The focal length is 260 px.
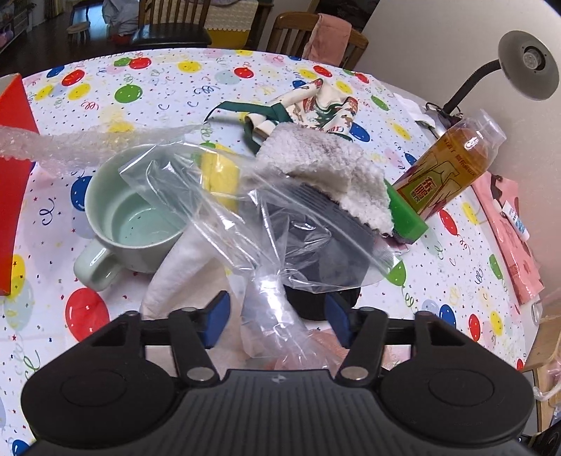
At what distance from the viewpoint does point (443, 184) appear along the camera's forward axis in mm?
244

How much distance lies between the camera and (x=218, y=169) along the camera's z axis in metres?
0.173

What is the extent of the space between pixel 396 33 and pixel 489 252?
869mm

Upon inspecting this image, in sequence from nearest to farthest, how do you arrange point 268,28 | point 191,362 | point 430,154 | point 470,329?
1. point 191,362
2. point 430,154
3. point 470,329
4. point 268,28

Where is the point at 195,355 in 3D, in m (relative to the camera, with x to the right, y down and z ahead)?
(-0.024, 0.035, 0.068)

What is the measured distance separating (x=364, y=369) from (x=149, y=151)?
7.06 inches

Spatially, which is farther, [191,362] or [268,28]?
[268,28]

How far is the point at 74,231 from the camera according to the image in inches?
7.51

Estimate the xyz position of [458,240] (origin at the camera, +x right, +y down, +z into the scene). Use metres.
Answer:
(0.295, 0.009, 0.355)

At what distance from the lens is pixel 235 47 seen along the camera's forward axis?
150.4 centimetres

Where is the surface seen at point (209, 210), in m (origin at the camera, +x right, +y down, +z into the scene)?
(-0.043, -0.015, 0.161)

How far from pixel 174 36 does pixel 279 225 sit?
1424 mm

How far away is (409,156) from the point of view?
1.374 feet

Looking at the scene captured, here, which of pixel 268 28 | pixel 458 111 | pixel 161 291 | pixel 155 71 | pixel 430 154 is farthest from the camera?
pixel 268 28

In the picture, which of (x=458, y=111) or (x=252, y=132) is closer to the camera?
(x=252, y=132)

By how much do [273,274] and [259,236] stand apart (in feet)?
0.081

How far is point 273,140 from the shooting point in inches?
9.95

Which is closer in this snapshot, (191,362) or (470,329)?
(191,362)

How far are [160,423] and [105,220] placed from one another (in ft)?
0.552

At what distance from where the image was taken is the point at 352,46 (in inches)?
33.54

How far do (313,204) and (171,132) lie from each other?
7.47 inches

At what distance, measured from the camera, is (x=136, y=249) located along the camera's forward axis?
13.9 centimetres

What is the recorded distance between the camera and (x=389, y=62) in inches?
31.28
